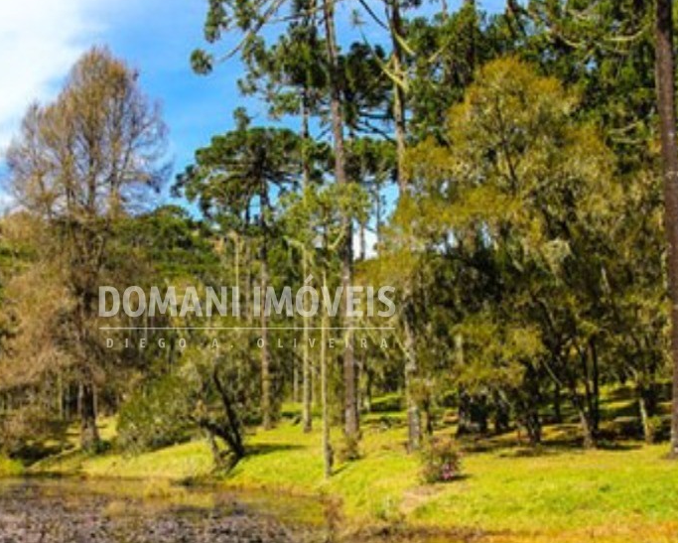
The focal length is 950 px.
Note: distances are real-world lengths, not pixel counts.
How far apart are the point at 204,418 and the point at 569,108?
72.5 ft

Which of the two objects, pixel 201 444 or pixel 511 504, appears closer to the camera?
pixel 511 504

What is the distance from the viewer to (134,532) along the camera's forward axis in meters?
27.4

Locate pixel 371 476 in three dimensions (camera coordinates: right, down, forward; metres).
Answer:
(1.18, 7.49, 34.71)

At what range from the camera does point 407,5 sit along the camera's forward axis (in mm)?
44473

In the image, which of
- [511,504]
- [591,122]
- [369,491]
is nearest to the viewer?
[511,504]

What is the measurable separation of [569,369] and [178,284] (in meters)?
26.3

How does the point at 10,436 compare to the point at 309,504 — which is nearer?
the point at 309,504

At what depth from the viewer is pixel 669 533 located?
847 inches

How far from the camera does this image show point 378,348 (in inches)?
1948

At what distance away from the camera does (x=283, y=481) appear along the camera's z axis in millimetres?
41517

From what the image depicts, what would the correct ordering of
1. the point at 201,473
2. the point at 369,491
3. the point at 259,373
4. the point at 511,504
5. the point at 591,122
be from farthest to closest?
the point at 259,373
the point at 201,473
the point at 591,122
the point at 369,491
the point at 511,504

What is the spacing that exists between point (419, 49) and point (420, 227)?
34.5 ft

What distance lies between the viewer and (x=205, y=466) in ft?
158

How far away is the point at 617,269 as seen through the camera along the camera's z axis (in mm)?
36434

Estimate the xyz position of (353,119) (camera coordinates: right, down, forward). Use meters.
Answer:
(0.72, -7.91, 50.52)

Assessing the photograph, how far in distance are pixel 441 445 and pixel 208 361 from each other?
16.6 m

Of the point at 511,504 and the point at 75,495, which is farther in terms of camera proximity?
the point at 75,495

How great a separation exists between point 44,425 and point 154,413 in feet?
57.6

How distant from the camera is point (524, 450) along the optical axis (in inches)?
1419

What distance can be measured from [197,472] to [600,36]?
90.7ft

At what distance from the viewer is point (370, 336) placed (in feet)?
135

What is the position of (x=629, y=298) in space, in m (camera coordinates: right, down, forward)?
(10.27, 0.99, 35.04)
